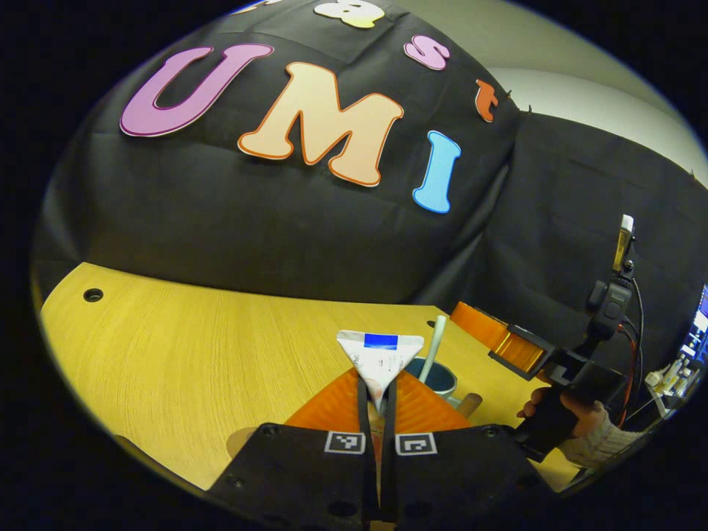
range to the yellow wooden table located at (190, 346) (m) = 0.270
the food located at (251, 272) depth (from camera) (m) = Food not visible
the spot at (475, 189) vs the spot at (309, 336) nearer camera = spot at (309, 336)
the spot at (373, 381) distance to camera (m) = 0.109
